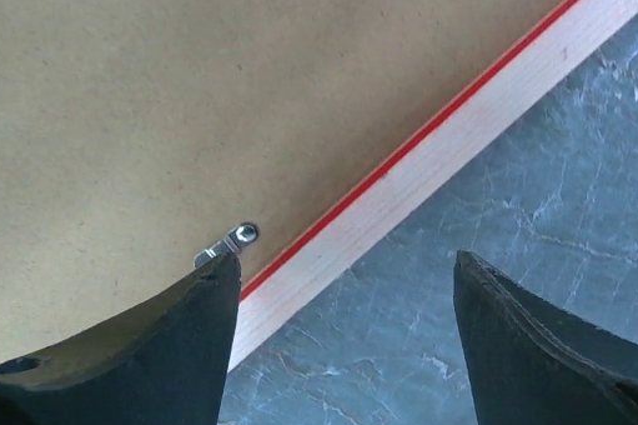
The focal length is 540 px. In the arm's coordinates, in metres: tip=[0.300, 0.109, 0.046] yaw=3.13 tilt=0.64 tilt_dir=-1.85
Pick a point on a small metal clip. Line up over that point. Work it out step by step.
Small metal clip: pixel (244, 233)
Spot straight below the gripper: (332, 238)
Offset right in the image ≈ -0.027 m
Offset up in the image ≈ 0.001 m
Image right, in the arm's axes = (cos(yaw), sin(yaw)) = (cos(3.13), sin(3.13)) = (-1.000, 0.012)
Image up, in the arm's axes = (-sin(yaw), cos(yaw)) = (-0.012, -1.000)
Move = offset right · image right + offset up · image up = -0.027 · (-1.000, 0.012) + 0.001 · (-0.012, -1.000) = (0.027, -0.001) m
Target = tip + move = (0.300, 0.109) + (0.027, -0.001) = (0.327, 0.108) m
Distance to move = √(0.027² + (-0.001)²) = 0.027 m
Lined up already (within 0.02 m)? 0.027 ≥ 0.02, so no
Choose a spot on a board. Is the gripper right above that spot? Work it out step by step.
Board: pixel (129, 74)
Spot straight below the gripper: (332, 238)
Offset right in the image ≈ -0.057 m
Offset up in the image ≈ 0.050 m
Image right, in the arm's axes = (cos(yaw), sin(yaw)) = (cos(3.13), sin(3.13)) = (-1.000, 0.012)
Image up, in the arm's axes = (-sin(yaw), cos(yaw)) = (-0.012, -1.000)
Move = offset right · image right + offset up · image up = -0.057 · (-1.000, 0.012) + 0.050 · (-0.012, -1.000) = (0.056, -0.051) m
Target = tip + move = (0.300, 0.109) + (0.056, -0.051) = (0.356, 0.058) m
Distance to move = √(0.056² + (-0.051)²) = 0.076 m
Lined up (within 0.02 m)? 0.076 ≥ 0.02, so no
